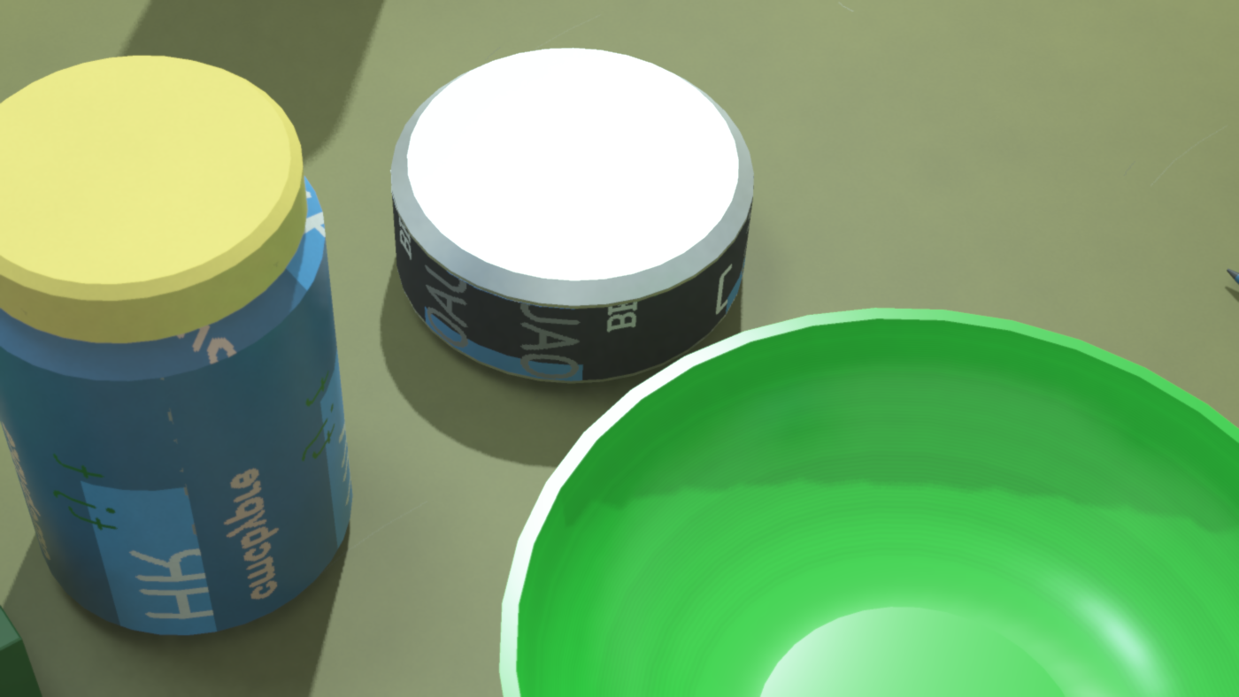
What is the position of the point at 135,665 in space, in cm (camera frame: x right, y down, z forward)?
(-10.0, 6.6, 41.3)

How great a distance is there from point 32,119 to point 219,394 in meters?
0.060

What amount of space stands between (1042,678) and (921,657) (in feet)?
0.083

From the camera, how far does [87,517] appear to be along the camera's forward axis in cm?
38.4

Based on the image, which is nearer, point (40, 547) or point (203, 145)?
point (203, 145)

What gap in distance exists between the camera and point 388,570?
1.413 feet

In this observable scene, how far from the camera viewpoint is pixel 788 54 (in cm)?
54.5

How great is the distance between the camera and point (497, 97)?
47.8 cm

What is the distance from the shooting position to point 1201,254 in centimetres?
50.2

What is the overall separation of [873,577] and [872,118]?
0.491 ft

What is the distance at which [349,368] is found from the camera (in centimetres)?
46.7

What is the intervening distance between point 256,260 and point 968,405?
16.6cm

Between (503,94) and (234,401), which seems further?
(503,94)

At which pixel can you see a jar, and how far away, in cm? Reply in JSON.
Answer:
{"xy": [168, 344], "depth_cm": 35.0}

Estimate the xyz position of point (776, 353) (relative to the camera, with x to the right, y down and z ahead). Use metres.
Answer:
(0.033, 0.001, 0.425)

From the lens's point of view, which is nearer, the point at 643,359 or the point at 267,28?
the point at 643,359

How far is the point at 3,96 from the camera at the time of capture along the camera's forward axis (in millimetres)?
522

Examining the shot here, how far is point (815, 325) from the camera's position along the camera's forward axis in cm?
42.4
